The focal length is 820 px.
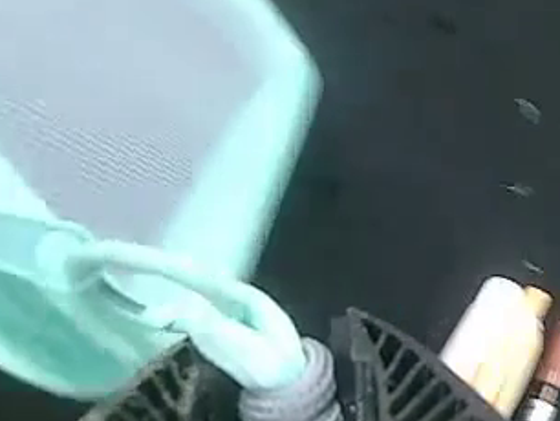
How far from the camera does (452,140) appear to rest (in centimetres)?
32.6

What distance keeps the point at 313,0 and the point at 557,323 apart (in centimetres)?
16.0

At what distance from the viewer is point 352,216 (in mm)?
308

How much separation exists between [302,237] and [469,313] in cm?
6.9

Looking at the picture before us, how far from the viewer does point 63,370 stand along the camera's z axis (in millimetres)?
149

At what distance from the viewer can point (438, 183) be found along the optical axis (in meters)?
0.318

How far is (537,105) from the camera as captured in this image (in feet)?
1.114

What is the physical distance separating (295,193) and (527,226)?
9.4 cm

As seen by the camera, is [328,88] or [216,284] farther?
[328,88]

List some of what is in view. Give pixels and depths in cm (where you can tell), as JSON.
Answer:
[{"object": "pouch", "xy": [59, 83]}, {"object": "pens", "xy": [520, 339], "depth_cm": 29.9}]

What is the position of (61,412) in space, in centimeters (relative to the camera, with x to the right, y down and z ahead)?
(-6.9, 6.5, 27.3)

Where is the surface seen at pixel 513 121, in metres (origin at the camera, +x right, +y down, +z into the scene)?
(0.096, -0.037, 0.334)

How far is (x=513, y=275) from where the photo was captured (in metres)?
0.312

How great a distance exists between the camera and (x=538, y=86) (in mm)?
342

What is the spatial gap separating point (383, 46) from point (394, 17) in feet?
0.049

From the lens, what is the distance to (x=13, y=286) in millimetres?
144

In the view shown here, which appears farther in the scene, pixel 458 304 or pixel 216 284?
pixel 458 304
